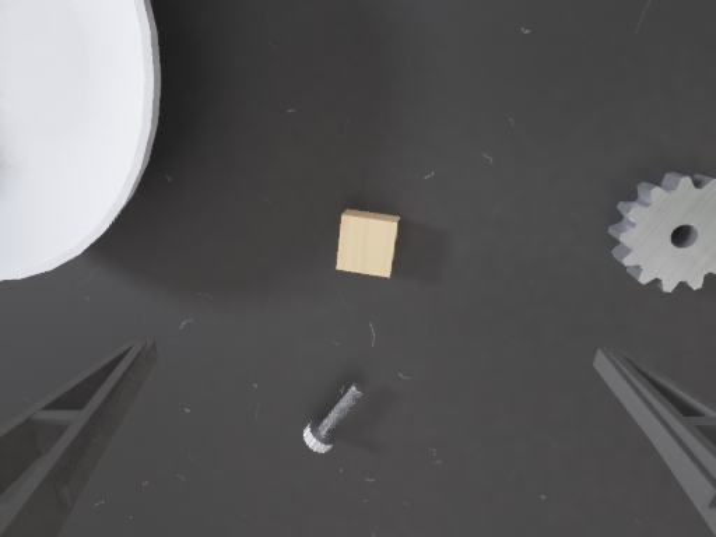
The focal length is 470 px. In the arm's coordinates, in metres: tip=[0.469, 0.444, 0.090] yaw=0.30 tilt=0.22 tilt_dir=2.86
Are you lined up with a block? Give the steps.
Block: at (367, 242)
Where the gripper would land: (404, 242)
Error right in the image ≈ -0.014 m
Error up in the image ≈ 0.002 m
Image right, in the arm's axes = (cos(yaw), sin(yaw)) = (cos(0.30), sin(0.30)) = (0.955, 0.296)
Image up, in the arm's axes = (-sin(yaw), cos(yaw)) = (-0.296, 0.955)
Move = error right × image right + error up × image up = -0.014 × (0.955, 0.296) + 0.002 × (-0.296, 0.955) = (-0.014, -0.002) m
Goal = tip + move = (0.469, 0.444) + (-0.014, -0.002) = (0.455, 0.442) m
Distance to move = √((-0.014)² + (-0.002)²) = 0.014 m
Lined up (within 0.02 m)? 0.014 < 0.02, so yes
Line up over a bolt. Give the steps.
Bolt: at (323, 428)
Where the gripper would land: (404, 242)
Error right in the image ≈ -0.030 m
Error up in the image ≈ -0.086 m
Image right, in the arm's axes = (cos(yaw), sin(yaw)) = (cos(0.30), sin(0.30)) = (0.955, 0.296)
Image up, in the arm's axes = (-sin(yaw), cos(yaw)) = (-0.296, 0.955)
Move = error right × image right + error up × image up = -0.030 × (0.955, 0.296) + (-0.086) × (-0.296, 0.955) = (-0.003, -0.091) m
Goal = tip + move = (0.469, 0.444) + (-0.003, -0.091) = (0.466, 0.353) m
Distance to move = √((-0.003)² + (-0.091)²) = 0.091 m
Lined up before the move (within 0.02 m)? 0.091 ≥ 0.02, so no
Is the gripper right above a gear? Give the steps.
Gear: at (656, 225)
Where the gripper would land: (404, 242)
Error right in the image ≈ 0.085 m
Error up in the image ≈ 0.015 m
Image right, in the arm's axes = (cos(yaw), sin(yaw)) = (cos(0.30), sin(0.30)) = (0.955, 0.296)
Image up, in the arm's axes = (-sin(yaw), cos(yaw)) = (-0.296, 0.955)
Move = error right × image right + error up × image up = 0.085 × (0.955, 0.296) + 0.015 × (-0.296, 0.955) = (0.077, 0.039) m
Goal = tip + move = (0.469, 0.444) + (0.077, 0.039) = (0.546, 0.483) m
Distance to move = √(0.077² + 0.039²) = 0.086 m
Lined up (within 0.02 m)? 0.086 ≥ 0.02, so no
